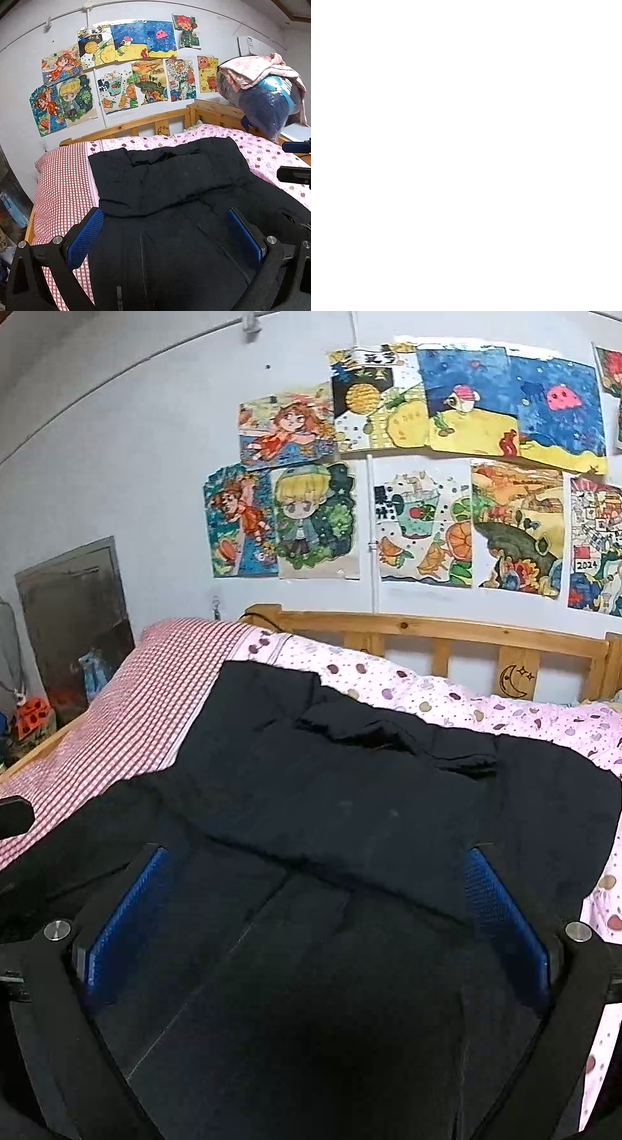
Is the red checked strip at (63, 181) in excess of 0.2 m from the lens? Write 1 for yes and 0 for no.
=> 1
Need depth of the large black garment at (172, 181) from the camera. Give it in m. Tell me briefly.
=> Approximately 0.388 m.
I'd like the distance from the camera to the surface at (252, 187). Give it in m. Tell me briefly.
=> Somewhere near 0.356 m.
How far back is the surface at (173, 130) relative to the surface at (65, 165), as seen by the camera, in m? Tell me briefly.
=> Just about 0.831 m.
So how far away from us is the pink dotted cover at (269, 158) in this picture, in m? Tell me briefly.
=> It's roughly 0.449 m from the lens.
